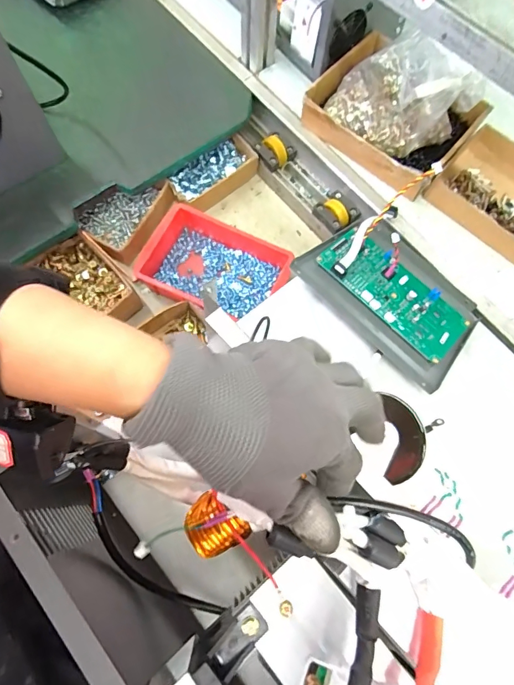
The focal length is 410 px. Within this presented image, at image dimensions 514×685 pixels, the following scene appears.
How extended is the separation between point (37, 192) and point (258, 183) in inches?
13.48

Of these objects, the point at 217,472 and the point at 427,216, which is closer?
the point at 217,472

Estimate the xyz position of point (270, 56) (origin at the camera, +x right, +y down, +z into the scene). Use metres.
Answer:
(0.022, -0.470, 0.676)

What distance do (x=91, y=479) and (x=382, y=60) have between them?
655 mm

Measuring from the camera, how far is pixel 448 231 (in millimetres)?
596

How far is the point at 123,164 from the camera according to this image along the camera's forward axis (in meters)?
0.656

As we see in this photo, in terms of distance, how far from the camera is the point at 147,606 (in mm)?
374

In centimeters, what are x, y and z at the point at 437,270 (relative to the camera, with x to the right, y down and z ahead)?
(25.2, -10.0, 57.5)

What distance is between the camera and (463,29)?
1.184ft

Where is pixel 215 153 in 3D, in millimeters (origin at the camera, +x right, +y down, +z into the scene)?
(-70, -319, 694)

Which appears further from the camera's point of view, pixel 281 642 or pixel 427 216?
pixel 427 216

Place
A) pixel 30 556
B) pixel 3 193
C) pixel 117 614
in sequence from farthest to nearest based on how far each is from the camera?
pixel 3 193
pixel 117 614
pixel 30 556

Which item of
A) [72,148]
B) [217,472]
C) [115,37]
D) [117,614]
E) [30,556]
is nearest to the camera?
[217,472]

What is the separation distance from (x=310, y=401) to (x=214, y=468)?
0.056 metres

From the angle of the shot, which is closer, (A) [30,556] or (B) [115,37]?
(A) [30,556]

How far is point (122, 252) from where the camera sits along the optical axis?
2.030ft

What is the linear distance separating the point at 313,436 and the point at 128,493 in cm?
34.9

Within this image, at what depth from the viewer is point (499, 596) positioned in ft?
1.015

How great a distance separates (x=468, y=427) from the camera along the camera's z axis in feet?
1.675

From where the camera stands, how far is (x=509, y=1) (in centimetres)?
76.1

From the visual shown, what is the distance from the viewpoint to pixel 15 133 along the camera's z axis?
51.9 centimetres

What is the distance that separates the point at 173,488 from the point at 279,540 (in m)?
0.198
